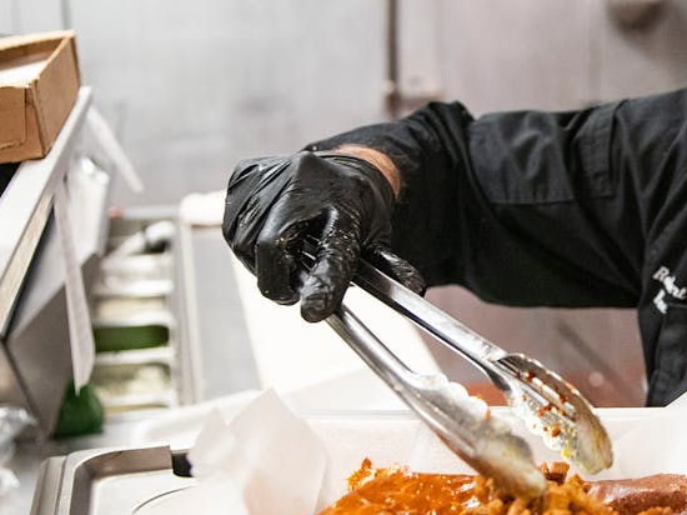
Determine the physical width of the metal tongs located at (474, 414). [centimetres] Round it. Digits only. 5
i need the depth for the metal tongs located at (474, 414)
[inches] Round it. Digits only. 24
